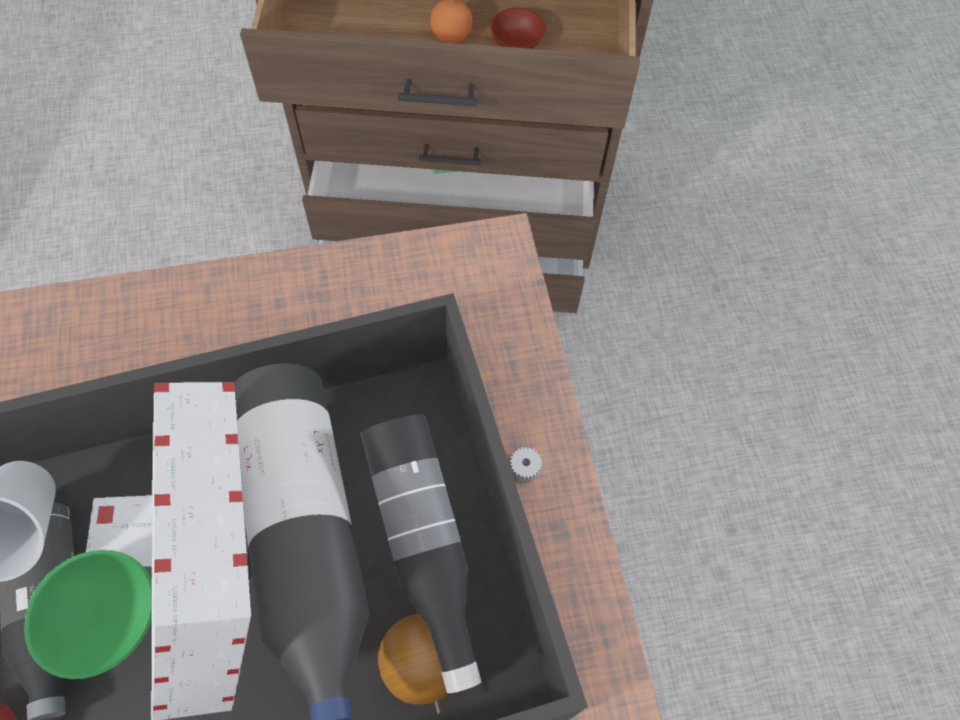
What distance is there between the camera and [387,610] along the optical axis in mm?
834

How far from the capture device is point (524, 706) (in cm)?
79.7

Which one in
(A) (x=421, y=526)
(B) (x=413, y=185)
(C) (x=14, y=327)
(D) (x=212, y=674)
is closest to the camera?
(D) (x=212, y=674)

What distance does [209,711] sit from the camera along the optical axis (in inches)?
27.08

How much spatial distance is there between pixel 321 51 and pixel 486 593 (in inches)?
29.38

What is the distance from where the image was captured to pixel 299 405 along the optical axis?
2.534 ft

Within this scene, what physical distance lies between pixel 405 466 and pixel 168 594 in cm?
22.6

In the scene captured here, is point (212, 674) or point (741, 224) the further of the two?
point (741, 224)

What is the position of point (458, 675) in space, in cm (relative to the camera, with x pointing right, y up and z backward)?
(-1.8, -26.1, -71.4)

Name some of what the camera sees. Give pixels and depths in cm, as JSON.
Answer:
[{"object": "bottle", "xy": [423, 538], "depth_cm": 72.3}]

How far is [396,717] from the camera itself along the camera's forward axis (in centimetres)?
79.1

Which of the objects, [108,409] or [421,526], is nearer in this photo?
[421,526]

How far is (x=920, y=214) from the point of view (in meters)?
1.920

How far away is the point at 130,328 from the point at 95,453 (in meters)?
0.151

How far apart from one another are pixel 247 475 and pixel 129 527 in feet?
0.458

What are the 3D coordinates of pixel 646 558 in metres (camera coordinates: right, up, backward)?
(0.301, -0.359, -1.562)

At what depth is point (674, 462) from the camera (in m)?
1.646

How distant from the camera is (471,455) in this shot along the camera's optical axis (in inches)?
35.70
